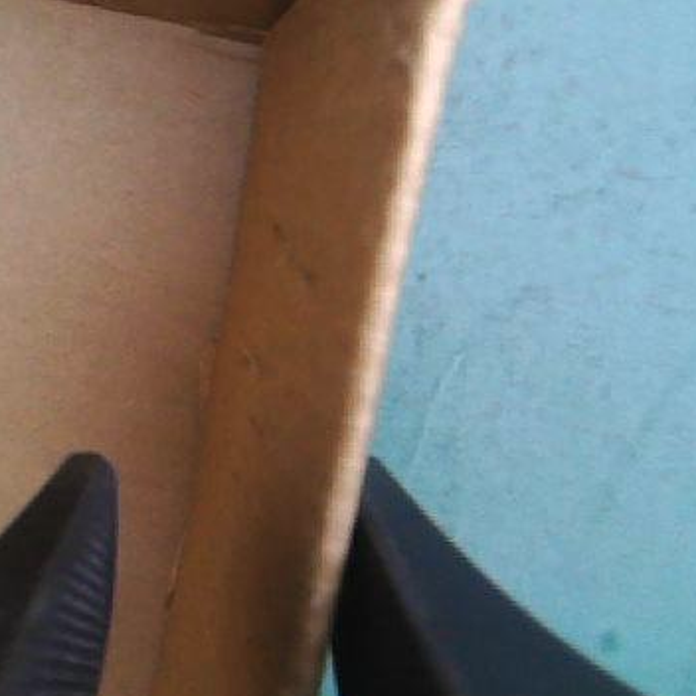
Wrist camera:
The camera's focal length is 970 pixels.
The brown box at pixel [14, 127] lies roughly 0.089 m from the fingertips.
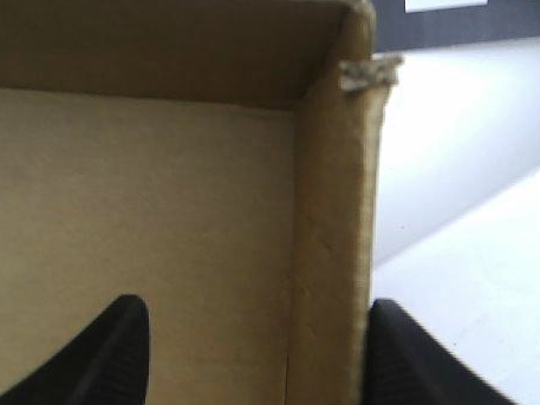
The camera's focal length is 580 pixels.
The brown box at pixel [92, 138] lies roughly 0.111 m from the fingertips.
